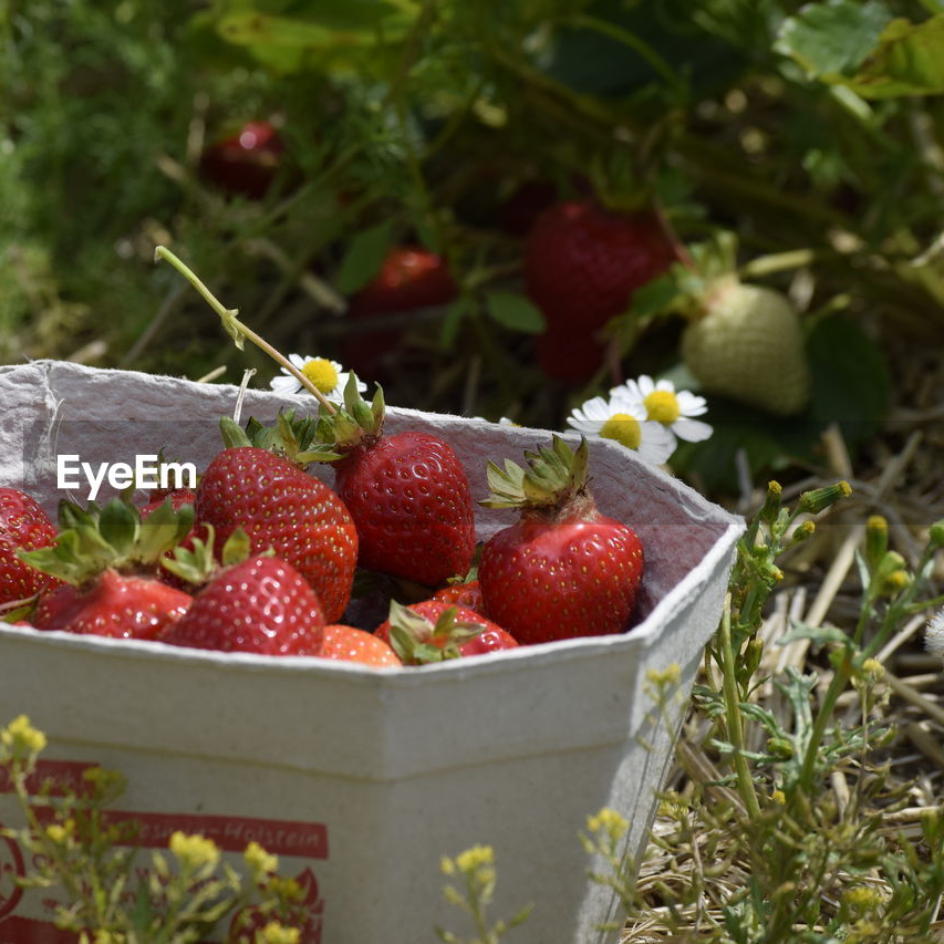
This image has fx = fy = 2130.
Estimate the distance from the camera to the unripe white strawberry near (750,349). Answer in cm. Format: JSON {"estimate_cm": 57.2}
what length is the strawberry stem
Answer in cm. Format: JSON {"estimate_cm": 4.9}
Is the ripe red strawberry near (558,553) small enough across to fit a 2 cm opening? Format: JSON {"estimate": false}
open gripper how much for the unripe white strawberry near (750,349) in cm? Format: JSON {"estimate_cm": 3.3}
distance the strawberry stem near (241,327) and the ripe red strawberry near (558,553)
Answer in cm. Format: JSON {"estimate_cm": 8.0}
